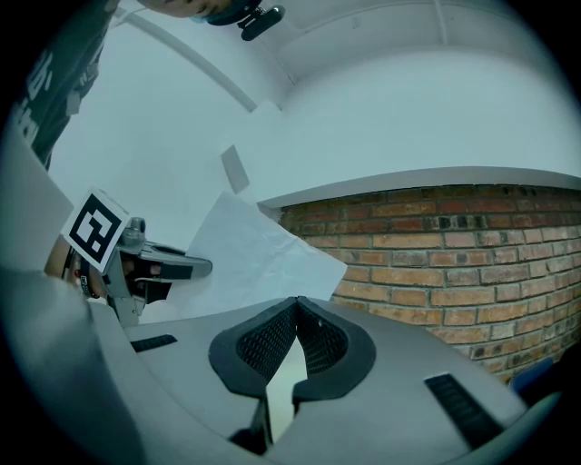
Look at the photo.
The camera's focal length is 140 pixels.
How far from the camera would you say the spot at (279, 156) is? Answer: 664 mm.
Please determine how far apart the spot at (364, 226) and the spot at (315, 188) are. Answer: 229 mm.
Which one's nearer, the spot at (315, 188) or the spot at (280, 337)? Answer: The spot at (280, 337).
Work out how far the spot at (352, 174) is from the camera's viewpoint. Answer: 395 mm.
